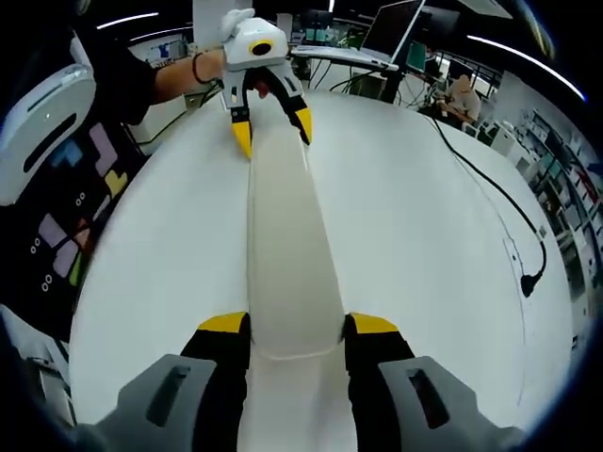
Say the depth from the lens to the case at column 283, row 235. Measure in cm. The depth is 14 cm.
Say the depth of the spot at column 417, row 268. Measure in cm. The depth is 16 cm.
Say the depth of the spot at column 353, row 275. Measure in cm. The depth is 15 cm.
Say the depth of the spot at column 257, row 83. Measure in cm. The depth is 23 cm.
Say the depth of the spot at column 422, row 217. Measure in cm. The depth is 20 cm.
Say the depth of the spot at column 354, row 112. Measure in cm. The depth is 36 cm.
